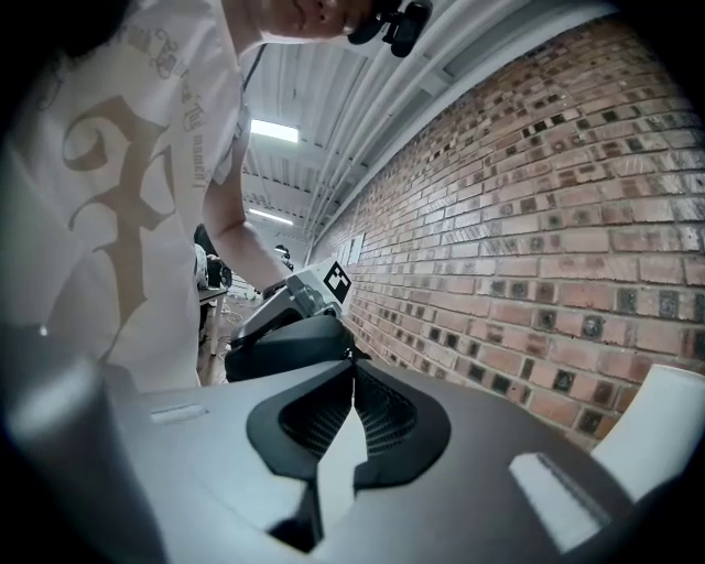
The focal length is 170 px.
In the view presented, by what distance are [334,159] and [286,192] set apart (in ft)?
7.338

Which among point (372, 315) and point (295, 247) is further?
point (295, 247)

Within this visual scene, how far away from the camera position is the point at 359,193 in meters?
2.146

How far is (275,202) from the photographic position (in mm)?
3928

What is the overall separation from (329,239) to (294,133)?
84.70 inches

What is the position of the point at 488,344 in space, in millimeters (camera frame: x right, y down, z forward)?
(369, 180, 370)

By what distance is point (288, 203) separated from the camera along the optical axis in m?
3.925

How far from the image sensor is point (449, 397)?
59mm

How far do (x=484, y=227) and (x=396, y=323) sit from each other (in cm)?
55.2

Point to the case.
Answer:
(288,346)

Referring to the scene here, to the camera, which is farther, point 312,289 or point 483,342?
point 483,342

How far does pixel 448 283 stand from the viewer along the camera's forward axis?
21.93 inches

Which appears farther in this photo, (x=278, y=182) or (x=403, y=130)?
(x=278, y=182)

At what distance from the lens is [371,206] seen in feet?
5.051

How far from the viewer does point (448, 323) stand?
0.515 metres

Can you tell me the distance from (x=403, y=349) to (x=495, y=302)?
16.53 inches

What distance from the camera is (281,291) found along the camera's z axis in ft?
0.653

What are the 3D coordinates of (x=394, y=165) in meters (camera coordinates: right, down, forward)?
(0.349, -0.978, 1.260)
